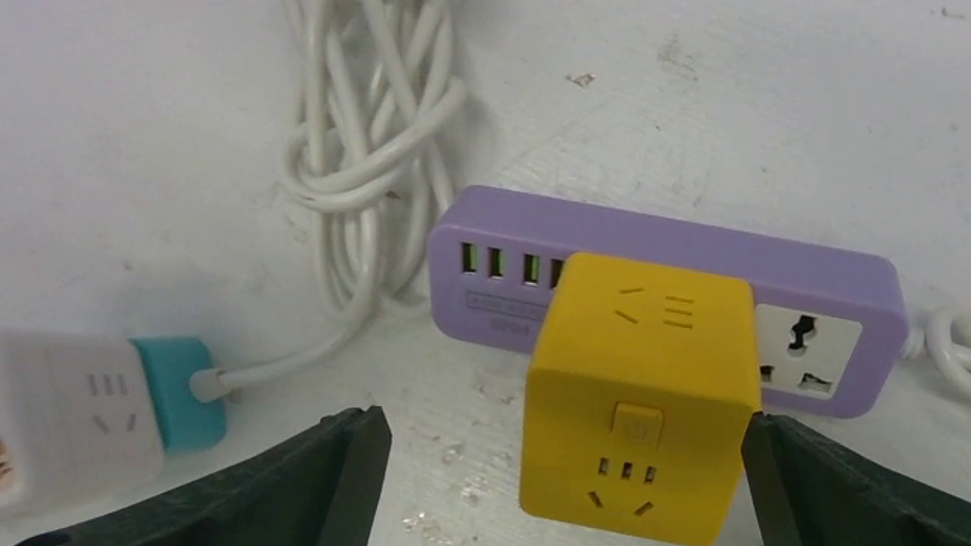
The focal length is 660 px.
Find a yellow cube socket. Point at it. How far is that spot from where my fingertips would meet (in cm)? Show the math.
Where the fingertips would meet: at (563, 425), depth ≈ 14.9 cm
Yellow cube socket: at (641, 391), depth ≈ 16.1 cm
Ahead = object depth − fingertip depth = 16.1 − 14.9 = 1.2 cm
Right of the fingertips ≈ 1.9 cm
Down from the fingertips ≈ -0.7 cm
Total distance = √(ahead² + right² + down²) = √(1.2² + 1.9² + (-0.7)²) = 2.4 cm
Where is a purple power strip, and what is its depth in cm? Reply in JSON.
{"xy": [508, 233], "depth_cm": 21.3}
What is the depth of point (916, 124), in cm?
24.6
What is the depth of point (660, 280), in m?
0.195
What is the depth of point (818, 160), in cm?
25.0
